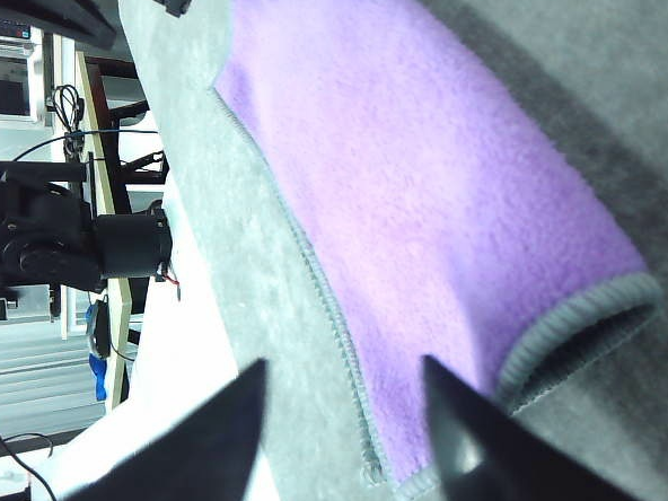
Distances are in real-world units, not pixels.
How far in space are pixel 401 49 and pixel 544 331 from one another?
96 millimetres

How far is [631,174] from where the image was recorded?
0.350 ft

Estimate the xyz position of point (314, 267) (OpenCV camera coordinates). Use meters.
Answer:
(-0.008, 0.007, 0.210)

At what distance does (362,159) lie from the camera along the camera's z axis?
179 millimetres

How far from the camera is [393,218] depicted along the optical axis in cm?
16.4

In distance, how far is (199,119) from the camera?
384 mm

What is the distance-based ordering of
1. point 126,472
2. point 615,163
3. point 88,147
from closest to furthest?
point 126,472
point 615,163
point 88,147

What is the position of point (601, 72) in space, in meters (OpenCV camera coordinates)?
(0.059, -0.039, 0.111)

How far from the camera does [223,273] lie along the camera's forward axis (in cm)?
35.3

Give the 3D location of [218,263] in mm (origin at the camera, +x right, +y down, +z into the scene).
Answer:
(-82, 9, 363)

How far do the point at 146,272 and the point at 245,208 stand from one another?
0.744ft

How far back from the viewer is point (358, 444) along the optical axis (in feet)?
0.68

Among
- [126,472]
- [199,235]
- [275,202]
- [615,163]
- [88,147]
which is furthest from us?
[88,147]

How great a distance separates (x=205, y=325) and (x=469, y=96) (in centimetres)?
31.9

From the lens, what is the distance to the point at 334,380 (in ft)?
0.73

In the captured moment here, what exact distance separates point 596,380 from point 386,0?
0.406ft

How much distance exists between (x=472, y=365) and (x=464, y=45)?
8.6cm

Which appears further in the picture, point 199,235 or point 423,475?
point 199,235

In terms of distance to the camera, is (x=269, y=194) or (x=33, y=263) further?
(x=33, y=263)

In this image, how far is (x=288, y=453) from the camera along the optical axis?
0.889 feet

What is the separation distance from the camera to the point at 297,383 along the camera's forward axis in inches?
10.10

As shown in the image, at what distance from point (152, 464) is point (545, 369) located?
0.08 metres
